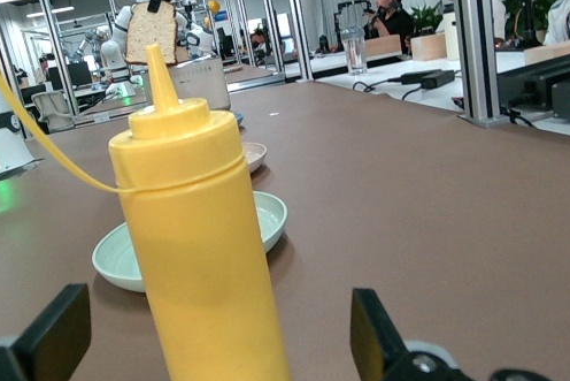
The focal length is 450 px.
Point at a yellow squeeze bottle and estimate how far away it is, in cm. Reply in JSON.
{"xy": [180, 170], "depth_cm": 18.8}
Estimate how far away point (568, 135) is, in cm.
60.5
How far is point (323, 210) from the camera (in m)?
0.504
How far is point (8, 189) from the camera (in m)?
0.932
